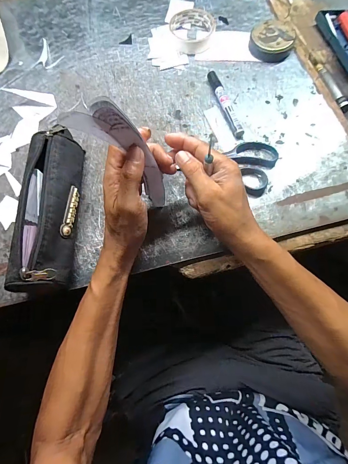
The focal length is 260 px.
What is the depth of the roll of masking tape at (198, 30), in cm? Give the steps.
Opposite edges: (192, 8), (192, 55)
True span: about 8.6 cm
Span in pixels = 55 - 8 = 47 px
Depth = focal length * true span / span in pixels = 260 * 8.6 / 47 = 47.6 cm
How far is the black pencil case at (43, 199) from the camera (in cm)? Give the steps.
Opposite edges: (61, 126), (33, 293)
True span: about 22.9 cm
Span in pixels = sqrt((61 - 33)^2 + (293 - 126)^2) = 169 px
Depth = focal length * true span / span in pixels = 260 * 22.9 / 169 = 35.2 cm
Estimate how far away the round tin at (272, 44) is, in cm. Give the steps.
Opposite edges: (248, 41), (294, 41)
True span: about 8.1 cm
Span in pixels = 294 - 248 = 46 px
Depth = focal length * true span / span in pixels = 260 * 8.1 / 46 = 45.8 cm
